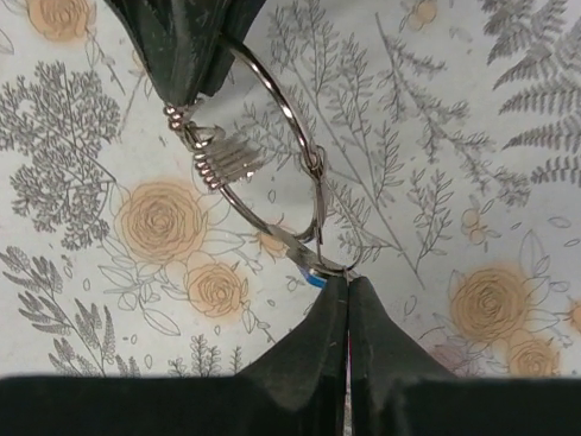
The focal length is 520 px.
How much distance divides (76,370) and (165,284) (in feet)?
0.198

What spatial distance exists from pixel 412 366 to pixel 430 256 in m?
0.186

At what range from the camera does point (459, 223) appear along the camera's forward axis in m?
0.257

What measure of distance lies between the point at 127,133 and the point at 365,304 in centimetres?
17.6

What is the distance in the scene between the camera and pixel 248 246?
257mm

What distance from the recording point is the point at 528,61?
0.249 metres

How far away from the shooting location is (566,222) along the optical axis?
25.7 cm

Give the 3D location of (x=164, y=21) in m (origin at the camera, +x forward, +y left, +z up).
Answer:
(0.153, 0.035, 0.056)

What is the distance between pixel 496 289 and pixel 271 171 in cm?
13.2

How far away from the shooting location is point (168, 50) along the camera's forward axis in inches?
6.40

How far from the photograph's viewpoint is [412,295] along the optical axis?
261 mm

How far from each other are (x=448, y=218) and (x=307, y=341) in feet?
0.595

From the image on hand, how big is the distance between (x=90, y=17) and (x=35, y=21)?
2.4cm

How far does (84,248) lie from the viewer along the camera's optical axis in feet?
0.844

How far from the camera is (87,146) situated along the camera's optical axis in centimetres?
25.3

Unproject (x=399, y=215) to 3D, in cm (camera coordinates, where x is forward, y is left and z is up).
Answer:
(25.6, -5.6, 0.1)

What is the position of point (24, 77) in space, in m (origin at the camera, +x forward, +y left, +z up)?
(0.249, 0.120, 0.064)

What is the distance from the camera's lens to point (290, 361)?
0.085m
